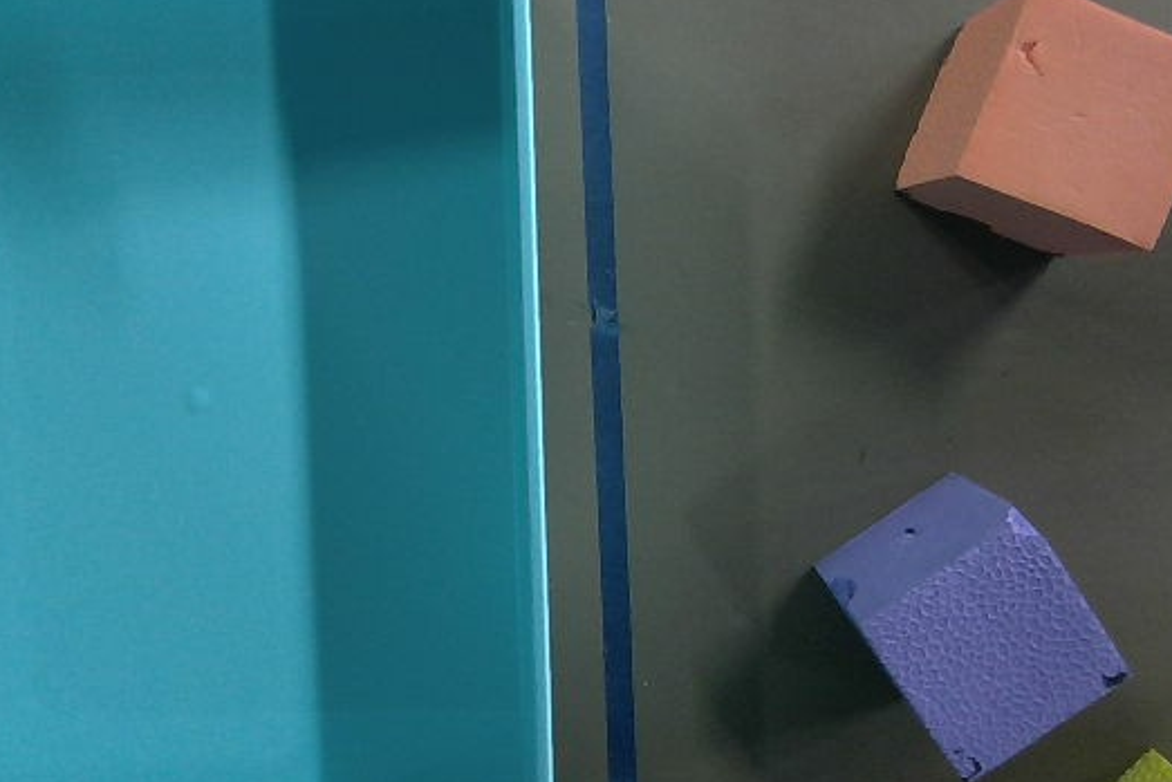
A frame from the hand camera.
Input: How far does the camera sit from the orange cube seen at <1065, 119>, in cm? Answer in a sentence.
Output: In this image, the depth of the orange cube seen at <1065, 119> is roughly 30.1 cm.
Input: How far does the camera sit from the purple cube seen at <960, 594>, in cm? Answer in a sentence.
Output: In this image, the depth of the purple cube seen at <960, 594> is roughly 30.8 cm.
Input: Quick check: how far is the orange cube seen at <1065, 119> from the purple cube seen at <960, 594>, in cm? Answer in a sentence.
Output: Measured in 3D, the distance from the orange cube seen at <1065, 119> to the purple cube seen at <960, 594> is 14.2 cm.
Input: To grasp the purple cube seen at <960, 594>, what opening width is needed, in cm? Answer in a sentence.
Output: For the purple cube seen at <960, 594>, the width is 5.9 cm.
